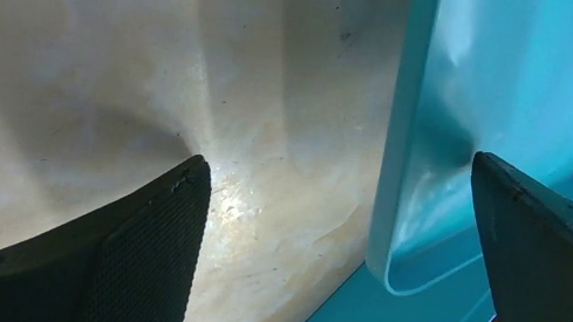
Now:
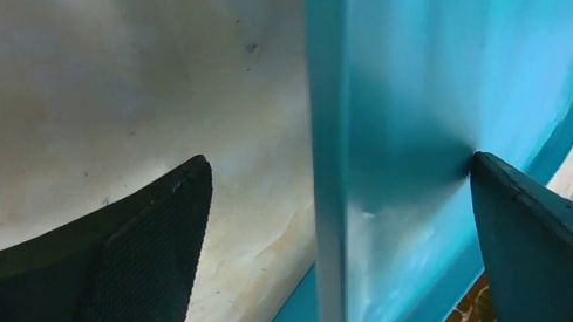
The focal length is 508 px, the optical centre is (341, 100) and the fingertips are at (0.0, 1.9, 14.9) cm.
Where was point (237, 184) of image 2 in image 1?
[309, 169]
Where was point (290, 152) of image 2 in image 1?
[363, 144]
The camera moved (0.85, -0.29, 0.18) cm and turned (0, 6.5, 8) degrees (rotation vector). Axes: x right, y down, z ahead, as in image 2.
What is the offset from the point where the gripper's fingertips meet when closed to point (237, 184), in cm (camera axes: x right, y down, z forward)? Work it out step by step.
Match in image 1: (309, 169)
Lens distortion: small
Without the rotation = (309, 169) rotated by (0, -6.5, -8) degrees = (261, 178)
Shift in x = 261 - 237 = 24 px
Pixels from centre = 261 - 341 = -80 px
Depth = (focal length * move right - pixels from centre * move ahead) / shift = (508 * 0.85 - (-80) * 0.18) / 24 = (431.8 - (-14.4)) / 24 = 446.2 / 24 = 18.6 cm
Right of the camera = (x - centre x) * depth / focal length = (237 - 341) * 18.6 / 508 = -3.8 cm
Down from the camera = (y - centre y) * depth / focal length = (184 - 100) * 18.6 / 508 = 3.1 cm
Offset = (right, down, depth) - fingertips = (-3.8, 3.1, 18.6) - (0.0, 1.9, 14.9) = (-3.8, 1.2, 3.7) cm
Would closing now pinch that exact spot? no
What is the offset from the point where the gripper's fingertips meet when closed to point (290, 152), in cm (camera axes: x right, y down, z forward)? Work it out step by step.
Match in image 1: (363, 144)
Lens distortion: small
Without the rotation = (363, 144) rotated by (0, -6.5, -8) degrees = (311, 145)
Shift in x = 311 - 290 = 21 px
Pixels from centre = 311 - 341 = -30 px
Depth = (focal length * move right - pixels from centre * move ahead) / shift = (508 * 0.85 - (-30) * 0.18) / 21 = (431.8 - (-5.4)) / 21 = 437.2 / 21 = 20.8 cm
Right of the camera = (x - centre x) * depth / focal length = (290 - 341) * 20.8 / 508 = -2.1 cm
Down from the camera = (y - centre y) * depth / focal length = (152 - 100) * 20.8 / 508 = 2.1 cm
Offset = (right, down, depth) - fingertips = (-2.1, 2.1, 20.8) - (0.0, 1.9, 14.9) = (-2.1, 0.2, 5.9) cm
Would closing now pinch that exact spot? no
